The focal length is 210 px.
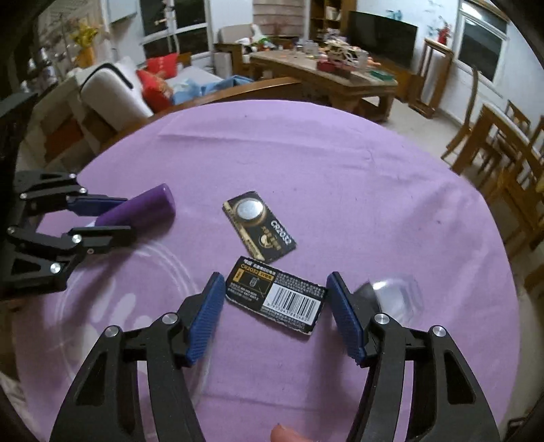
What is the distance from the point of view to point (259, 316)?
4.56 inches

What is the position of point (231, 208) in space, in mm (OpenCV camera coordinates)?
(-31, -15, 156)

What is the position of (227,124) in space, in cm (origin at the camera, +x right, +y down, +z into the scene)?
(-5.4, -12.1, 22.1)

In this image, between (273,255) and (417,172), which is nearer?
(273,255)

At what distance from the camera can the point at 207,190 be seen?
16.8 centimetres

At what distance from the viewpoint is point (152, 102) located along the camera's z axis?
0.73 m

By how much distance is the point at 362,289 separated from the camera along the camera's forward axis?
0.12 m

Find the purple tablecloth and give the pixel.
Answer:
(340, 163)

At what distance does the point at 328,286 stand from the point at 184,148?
19.5 centimetres

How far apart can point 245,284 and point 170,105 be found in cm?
101.1

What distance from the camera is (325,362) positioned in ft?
0.32

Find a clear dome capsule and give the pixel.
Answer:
(394, 296)

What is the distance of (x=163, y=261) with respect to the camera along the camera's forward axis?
134 millimetres

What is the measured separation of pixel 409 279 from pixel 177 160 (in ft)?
0.75

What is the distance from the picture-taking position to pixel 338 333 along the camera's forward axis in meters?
0.11

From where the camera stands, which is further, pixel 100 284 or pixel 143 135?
pixel 143 135

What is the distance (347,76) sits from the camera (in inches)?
46.37

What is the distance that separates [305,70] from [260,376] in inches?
68.68

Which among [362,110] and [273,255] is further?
[362,110]
